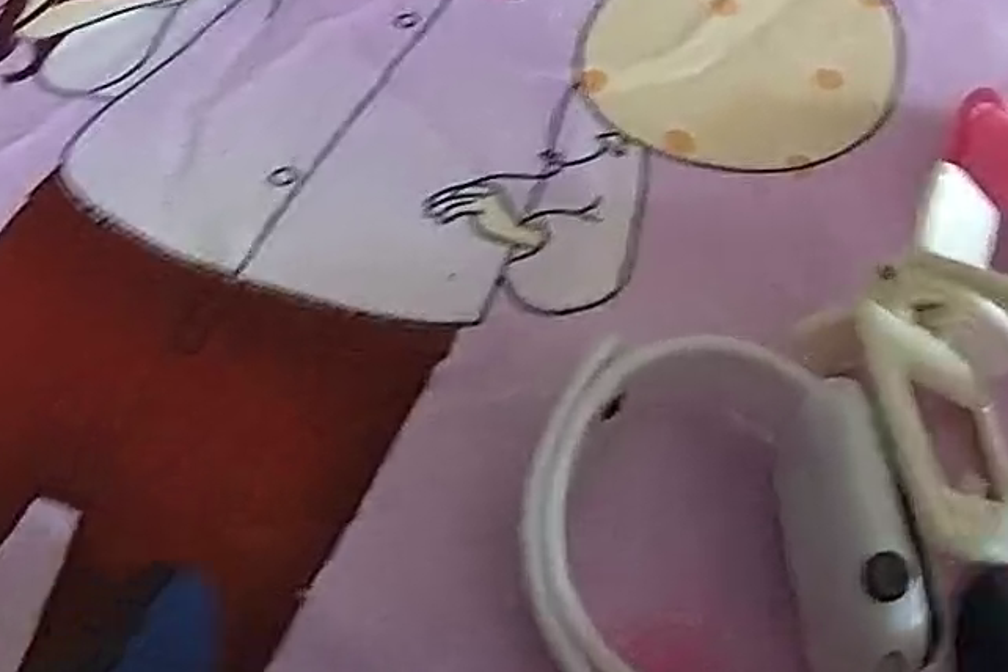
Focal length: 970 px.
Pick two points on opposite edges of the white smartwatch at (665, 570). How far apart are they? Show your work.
True span: about 4.5 cm
Opposite edges: (533, 607), (903, 506)
Span in the image = sqrt((903 - 533)^2 + (607 - 506)^2) = 384 px
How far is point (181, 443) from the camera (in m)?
0.131
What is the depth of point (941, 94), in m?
0.174
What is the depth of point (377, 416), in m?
0.136
